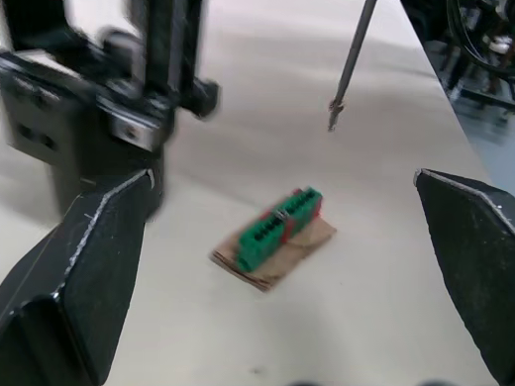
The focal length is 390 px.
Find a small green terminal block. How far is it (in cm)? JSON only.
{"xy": [288, 218], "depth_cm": 15.9}
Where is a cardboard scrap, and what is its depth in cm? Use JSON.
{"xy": [317, 234], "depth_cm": 17.4}
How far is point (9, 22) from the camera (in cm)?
13.2
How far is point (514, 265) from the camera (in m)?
0.065
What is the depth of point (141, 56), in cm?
12.4
